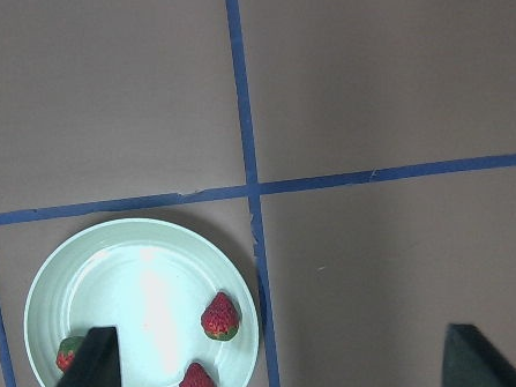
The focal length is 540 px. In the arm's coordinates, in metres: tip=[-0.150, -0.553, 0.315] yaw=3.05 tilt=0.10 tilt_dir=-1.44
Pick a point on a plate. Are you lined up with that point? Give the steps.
Plate: pixel (143, 276)
Going straight down, the gripper lands at: (271, 219)
Gap right in the image ≈ -0.109 m
Gap up in the image ≈ -0.048 m
Image right, in the arm's axes = (cos(yaw), sin(yaw)) = (cos(3.05), sin(3.05)) = (-0.996, 0.091)
Image up, in the arm's axes = (-sin(yaw), cos(yaw)) = (-0.091, -0.996)
Move = gap right × image right + gap up × image up = -0.109 × (-0.996, 0.091) + (-0.048) × (-0.091, -0.996) = (0.113, 0.038) m
Target = tip + move = (-0.150, -0.553) + (0.113, 0.038) = (-0.037, -0.515) m
Length of the move = √(0.113² + 0.038²) = 0.119 m
Lined up (within 0.02 m)? 0.119 ≥ 0.02, so no
